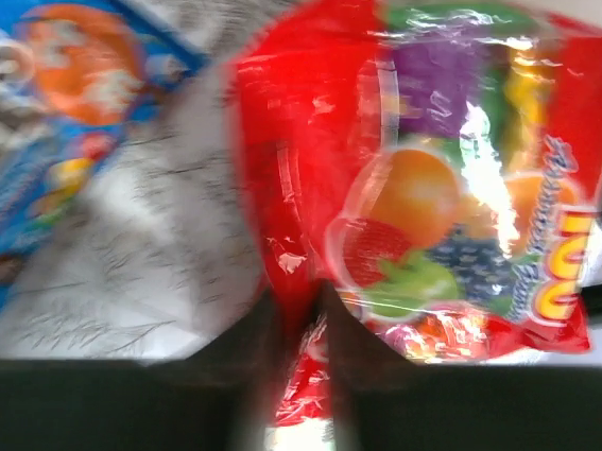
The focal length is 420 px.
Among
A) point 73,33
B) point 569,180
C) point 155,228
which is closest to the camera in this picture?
point 73,33

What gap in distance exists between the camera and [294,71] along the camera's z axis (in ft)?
0.34

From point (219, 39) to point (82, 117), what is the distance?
0.201 ft

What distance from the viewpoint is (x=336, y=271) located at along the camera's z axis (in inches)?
5.46

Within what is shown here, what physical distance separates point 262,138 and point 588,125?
10.1 centimetres

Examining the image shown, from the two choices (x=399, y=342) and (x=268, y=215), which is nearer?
(x=268, y=215)

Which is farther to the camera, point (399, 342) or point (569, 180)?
point (399, 342)

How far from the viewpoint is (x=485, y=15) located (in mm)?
124

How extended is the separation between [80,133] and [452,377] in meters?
0.12

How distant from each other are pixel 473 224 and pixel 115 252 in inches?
4.92

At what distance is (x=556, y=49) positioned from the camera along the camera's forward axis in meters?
0.12

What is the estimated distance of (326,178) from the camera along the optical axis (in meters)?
0.12

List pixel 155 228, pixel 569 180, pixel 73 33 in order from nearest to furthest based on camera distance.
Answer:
pixel 73 33 → pixel 569 180 → pixel 155 228

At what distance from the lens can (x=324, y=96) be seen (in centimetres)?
11.1

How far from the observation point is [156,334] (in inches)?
6.60

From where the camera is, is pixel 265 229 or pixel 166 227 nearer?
pixel 265 229

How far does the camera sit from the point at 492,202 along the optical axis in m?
0.14

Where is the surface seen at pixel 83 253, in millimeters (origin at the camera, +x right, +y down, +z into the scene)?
(-75, 10, 143)

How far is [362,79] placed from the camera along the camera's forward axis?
11.5 centimetres

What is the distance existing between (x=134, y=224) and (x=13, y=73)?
0.06m

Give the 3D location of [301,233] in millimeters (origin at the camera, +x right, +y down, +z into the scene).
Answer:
(0, 2, 117)

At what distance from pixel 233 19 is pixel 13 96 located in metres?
0.08

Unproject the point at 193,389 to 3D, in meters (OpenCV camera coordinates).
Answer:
(-0.011, 0.016, 0.041)
